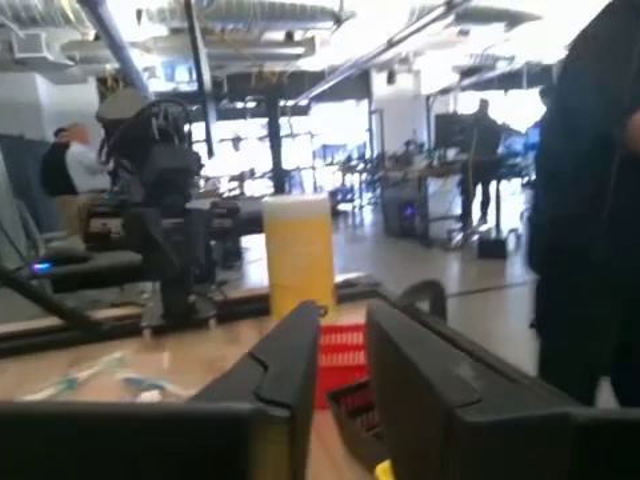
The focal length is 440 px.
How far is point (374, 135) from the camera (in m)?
4.817
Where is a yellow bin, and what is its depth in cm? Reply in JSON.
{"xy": [299, 222], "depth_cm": 64.7}
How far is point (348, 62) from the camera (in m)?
4.711
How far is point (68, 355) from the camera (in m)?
0.664
